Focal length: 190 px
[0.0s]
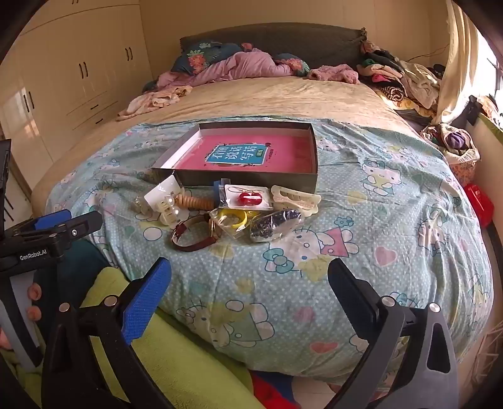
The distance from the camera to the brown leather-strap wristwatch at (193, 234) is 26.9 cm.
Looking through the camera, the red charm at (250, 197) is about 25.5 cm away.
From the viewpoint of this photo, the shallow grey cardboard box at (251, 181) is 29.9 cm away.
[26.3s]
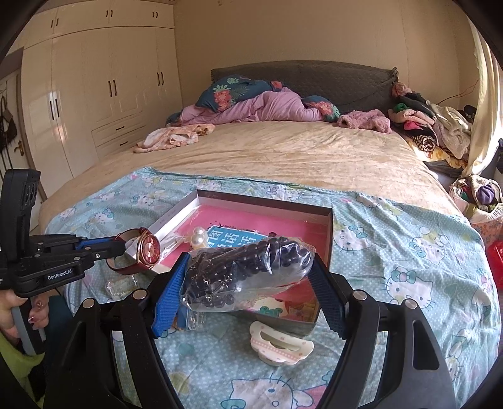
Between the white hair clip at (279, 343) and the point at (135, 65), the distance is 284.4 cm.
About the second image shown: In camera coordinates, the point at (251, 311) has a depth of 18.3 cm.
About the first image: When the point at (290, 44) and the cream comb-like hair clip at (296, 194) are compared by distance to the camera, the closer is the cream comb-like hair clip at (296, 194).
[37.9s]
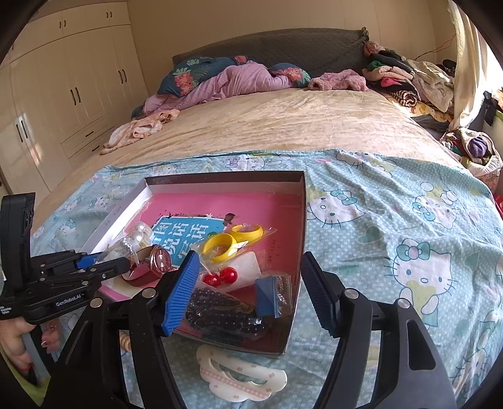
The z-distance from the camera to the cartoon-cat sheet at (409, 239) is 16.4 cm.
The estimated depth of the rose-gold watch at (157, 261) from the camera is 18.8 cm.
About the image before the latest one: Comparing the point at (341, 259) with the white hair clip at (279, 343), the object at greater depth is the point at (341, 259).
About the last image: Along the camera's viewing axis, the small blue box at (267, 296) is 12.3 cm out.
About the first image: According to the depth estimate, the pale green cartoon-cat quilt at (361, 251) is 21.3 cm from the camera.
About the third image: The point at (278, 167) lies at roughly 34.4 cm from the camera.
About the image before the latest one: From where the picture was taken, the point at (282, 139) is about 90.9 cm away.
